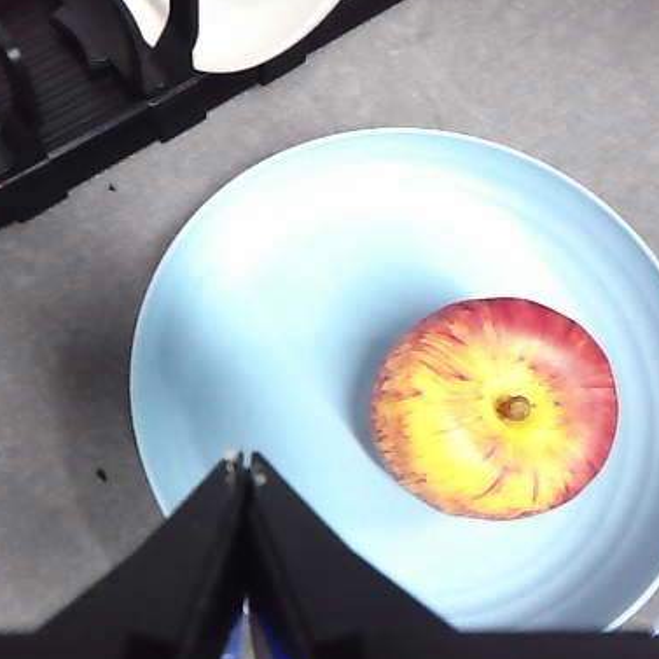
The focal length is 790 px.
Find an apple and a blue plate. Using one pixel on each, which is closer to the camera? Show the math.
Apple: pixel (493, 404), depth ~ 25.1 cm
Blue plate: pixel (284, 292), depth ~ 31.4 cm
Comparison: 25.1 < 31.4
Answer: apple
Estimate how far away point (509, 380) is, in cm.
25.3
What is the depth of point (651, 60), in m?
0.36
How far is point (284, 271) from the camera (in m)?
0.32
